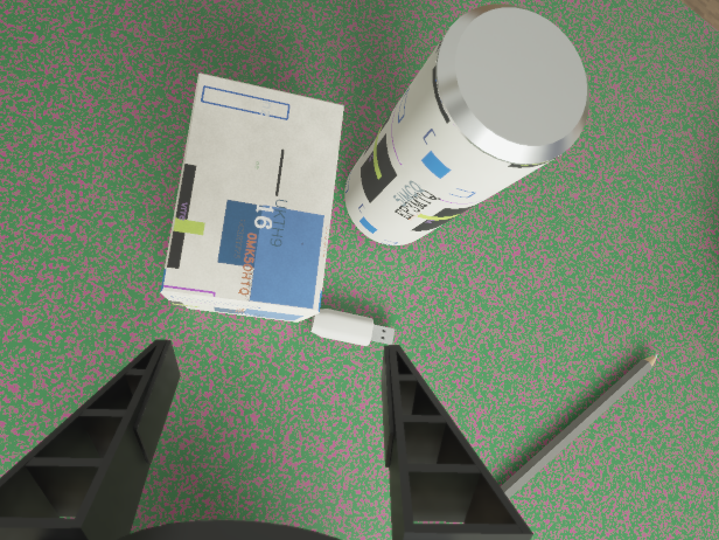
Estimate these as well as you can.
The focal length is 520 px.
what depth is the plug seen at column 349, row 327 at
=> 26 cm
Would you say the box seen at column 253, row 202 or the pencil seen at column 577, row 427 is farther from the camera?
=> The pencil
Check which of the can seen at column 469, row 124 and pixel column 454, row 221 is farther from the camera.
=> Pixel column 454, row 221
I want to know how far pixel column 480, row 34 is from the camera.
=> 16 cm
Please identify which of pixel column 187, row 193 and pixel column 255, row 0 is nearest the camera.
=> Pixel column 187, row 193
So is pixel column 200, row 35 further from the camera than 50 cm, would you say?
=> No
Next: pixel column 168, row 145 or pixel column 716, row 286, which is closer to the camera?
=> Pixel column 168, row 145
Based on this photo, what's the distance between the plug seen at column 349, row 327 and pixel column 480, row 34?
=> 15 cm
